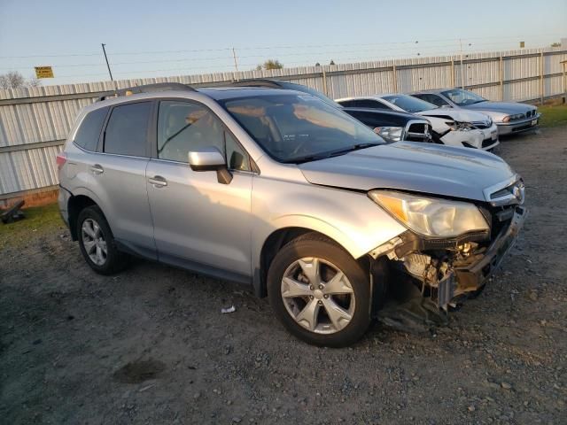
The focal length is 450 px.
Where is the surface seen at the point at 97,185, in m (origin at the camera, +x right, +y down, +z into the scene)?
(-1.88, -0.27, 4.54)

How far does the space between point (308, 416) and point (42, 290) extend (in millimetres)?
3557

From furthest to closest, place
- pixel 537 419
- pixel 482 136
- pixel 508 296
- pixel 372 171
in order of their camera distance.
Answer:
pixel 482 136 → pixel 508 296 → pixel 372 171 → pixel 537 419

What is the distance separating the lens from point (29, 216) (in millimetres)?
8984

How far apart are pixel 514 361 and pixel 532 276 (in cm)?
131

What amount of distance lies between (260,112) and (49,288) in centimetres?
307

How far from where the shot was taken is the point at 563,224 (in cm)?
496

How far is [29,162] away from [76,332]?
8.09m

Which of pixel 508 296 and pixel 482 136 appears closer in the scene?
pixel 508 296

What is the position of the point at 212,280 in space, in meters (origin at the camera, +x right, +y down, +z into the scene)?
(-0.72, 0.69, 4.56)

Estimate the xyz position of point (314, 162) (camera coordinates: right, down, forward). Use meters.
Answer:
(0.22, -0.36, 3.24)

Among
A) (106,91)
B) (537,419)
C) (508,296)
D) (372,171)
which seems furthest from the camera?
(106,91)

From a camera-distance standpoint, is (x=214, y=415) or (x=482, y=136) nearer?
(x=214, y=415)

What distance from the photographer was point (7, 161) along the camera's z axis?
33.2 ft

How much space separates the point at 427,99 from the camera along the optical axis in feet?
40.2

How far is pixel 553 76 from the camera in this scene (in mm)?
23578

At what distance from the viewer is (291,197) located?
3045mm

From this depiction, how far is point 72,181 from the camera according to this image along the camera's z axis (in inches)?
192

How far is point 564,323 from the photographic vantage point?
3109 mm

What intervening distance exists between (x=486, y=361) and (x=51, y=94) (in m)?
10.9

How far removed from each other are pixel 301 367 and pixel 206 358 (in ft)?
2.31

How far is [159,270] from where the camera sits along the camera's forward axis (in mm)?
4949
